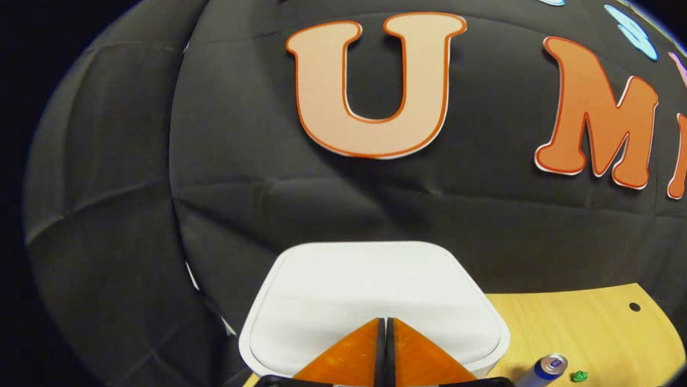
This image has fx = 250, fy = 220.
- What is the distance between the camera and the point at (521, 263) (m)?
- 0.432 m, roughly.
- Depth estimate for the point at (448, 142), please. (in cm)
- I'd estimate 38.8 cm.
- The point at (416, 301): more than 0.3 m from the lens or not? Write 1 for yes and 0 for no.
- 0
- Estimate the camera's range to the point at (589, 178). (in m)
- About 0.293 m.
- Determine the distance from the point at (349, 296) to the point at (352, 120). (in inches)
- Just about 14.1 in.
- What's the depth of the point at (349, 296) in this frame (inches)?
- Around 8.1 in.
